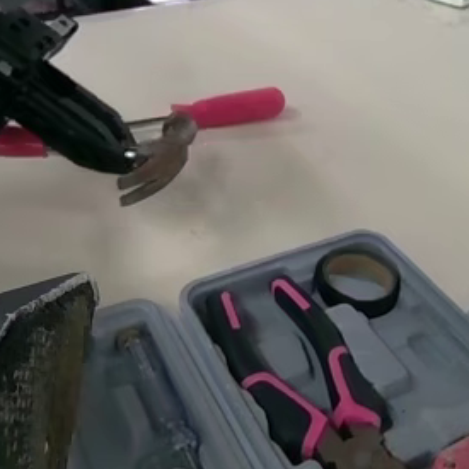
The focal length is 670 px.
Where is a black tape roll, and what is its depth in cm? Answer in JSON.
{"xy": [350, 261], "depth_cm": 35.3}
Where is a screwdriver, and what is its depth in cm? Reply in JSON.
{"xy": [161, 399], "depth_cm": 28.9}
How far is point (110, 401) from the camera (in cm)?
29.1
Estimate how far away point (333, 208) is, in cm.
42.3
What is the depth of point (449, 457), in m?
0.26
